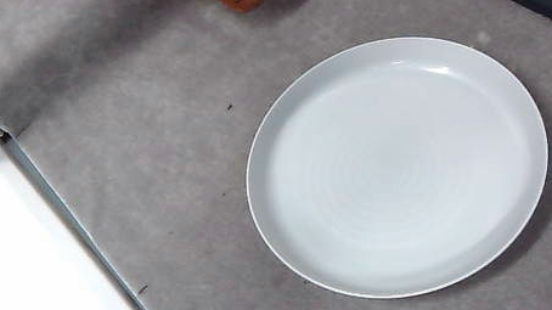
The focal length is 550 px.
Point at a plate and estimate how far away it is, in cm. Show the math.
Pixel: (398, 163)
Endpoints: (247, 167), (546, 167)
Apparent size = 546 - 247 = 299 px
Physical size ≈ 18.5 cm
Distance from the camera = focal length · physical size / apparent size = 550 · 18.5 / 299 = 34.0 cm
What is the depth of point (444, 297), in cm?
32.2
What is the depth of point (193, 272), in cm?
39.1
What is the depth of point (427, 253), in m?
0.33
